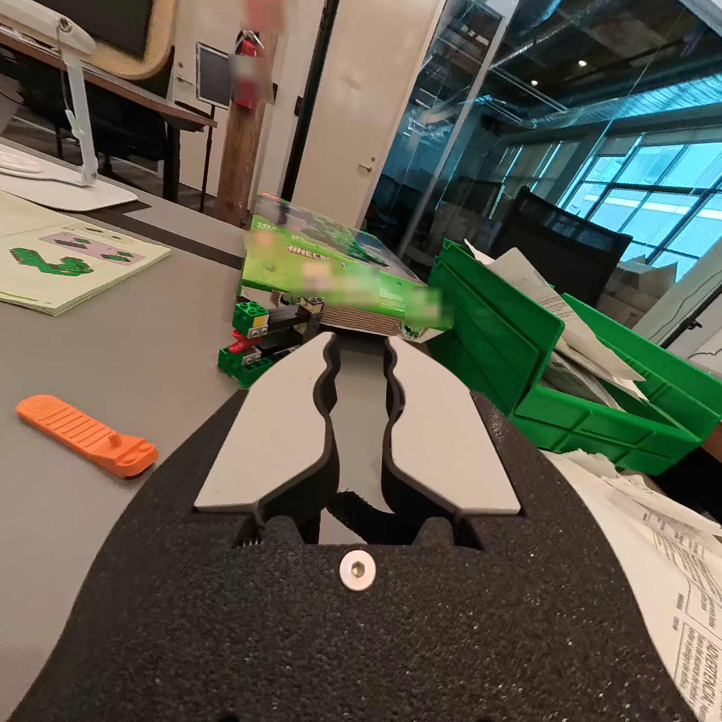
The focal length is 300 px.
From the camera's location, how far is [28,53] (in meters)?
1.15

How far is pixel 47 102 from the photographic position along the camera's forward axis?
132.6 centimetres

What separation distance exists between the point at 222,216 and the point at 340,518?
8.626 ft

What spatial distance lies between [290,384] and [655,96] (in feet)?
18.02

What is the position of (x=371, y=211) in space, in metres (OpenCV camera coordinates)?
(0.129, -1.803, 3.646)

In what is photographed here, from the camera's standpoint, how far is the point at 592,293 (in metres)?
1.11

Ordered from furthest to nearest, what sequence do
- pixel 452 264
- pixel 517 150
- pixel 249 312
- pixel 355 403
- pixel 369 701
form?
pixel 517 150 > pixel 452 264 > pixel 355 403 > pixel 249 312 > pixel 369 701

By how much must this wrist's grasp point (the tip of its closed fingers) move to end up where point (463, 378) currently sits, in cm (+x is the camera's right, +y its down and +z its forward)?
(10.8, 2.8, 17.7)

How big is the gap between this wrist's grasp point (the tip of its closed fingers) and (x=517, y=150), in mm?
6065

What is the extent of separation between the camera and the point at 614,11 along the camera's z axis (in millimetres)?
2900

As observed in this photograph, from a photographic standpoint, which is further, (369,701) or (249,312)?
(249,312)

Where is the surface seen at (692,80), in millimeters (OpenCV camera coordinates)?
(3270, -2766, 2989)

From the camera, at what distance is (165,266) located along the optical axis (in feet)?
1.09

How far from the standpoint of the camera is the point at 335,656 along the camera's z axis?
4.1cm

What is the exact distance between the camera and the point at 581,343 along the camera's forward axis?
11.21 inches

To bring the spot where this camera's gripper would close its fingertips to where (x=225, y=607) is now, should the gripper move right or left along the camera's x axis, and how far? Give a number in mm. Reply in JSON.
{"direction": "left", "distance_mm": 20}

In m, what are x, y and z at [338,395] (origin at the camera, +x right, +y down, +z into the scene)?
(-0.020, 0.029, 0.262)

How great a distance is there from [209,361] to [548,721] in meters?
0.25

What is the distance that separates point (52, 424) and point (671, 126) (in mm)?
5785

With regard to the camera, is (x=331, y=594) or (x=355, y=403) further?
(x=355, y=403)

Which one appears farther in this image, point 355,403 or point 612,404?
point 612,404

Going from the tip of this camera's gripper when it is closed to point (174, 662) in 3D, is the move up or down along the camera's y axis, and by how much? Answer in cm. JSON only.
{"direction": "down", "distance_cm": 5.0}

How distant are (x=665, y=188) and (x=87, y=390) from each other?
5.64 meters

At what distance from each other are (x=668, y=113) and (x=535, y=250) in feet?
14.64

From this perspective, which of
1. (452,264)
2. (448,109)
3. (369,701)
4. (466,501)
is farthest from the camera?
(448,109)

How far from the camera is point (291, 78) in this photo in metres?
2.85

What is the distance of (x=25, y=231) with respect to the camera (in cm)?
28.0
